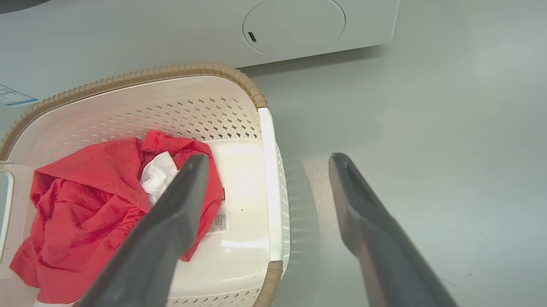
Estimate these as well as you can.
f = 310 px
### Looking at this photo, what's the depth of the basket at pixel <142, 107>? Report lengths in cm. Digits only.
31.0

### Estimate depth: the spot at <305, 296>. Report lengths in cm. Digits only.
30.9

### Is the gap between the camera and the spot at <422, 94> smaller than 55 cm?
Yes

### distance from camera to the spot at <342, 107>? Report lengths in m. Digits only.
0.364

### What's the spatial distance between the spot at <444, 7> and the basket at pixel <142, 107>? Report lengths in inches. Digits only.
14.4

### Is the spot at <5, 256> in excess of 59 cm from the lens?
No

